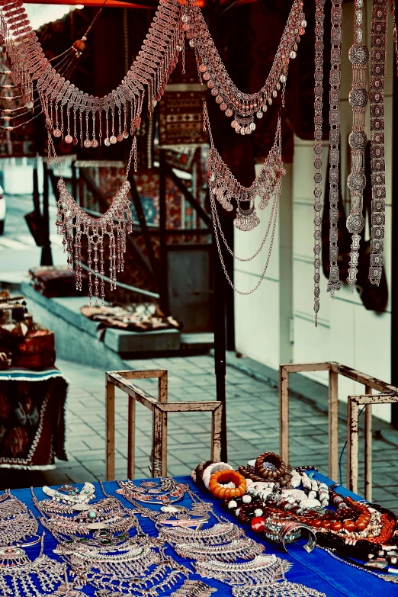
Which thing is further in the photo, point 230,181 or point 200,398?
point 200,398

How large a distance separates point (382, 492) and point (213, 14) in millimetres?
2975

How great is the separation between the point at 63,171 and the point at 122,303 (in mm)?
3579

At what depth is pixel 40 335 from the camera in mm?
5961

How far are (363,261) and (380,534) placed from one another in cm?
396

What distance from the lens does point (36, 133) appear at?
889cm

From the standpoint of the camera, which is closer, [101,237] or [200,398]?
[101,237]

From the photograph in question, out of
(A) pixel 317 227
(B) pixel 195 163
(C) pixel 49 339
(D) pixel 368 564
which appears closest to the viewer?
(D) pixel 368 564

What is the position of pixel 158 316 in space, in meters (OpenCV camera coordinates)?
(-0.44, 0.20, 10.51)

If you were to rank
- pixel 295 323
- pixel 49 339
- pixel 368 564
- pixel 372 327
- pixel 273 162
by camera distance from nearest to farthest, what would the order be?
pixel 368 564
pixel 273 162
pixel 49 339
pixel 372 327
pixel 295 323

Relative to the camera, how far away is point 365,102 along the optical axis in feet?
12.0

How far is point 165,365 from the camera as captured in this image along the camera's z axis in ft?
32.2

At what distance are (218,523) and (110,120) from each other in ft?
10.7

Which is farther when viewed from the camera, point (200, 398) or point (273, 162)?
point (200, 398)

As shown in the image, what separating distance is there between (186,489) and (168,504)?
0.18 metres

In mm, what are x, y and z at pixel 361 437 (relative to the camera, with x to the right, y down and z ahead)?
(1191, 1015, 7066)

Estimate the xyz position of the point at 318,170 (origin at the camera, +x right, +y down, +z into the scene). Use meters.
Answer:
(0.46, -0.49, 3.71)

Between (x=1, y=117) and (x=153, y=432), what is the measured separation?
5.83 ft

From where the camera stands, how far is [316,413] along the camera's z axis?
7.95m

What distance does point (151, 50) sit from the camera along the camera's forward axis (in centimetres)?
426

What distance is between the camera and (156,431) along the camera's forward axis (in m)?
4.11

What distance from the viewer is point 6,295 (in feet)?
24.0

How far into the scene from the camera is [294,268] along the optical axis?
908 centimetres
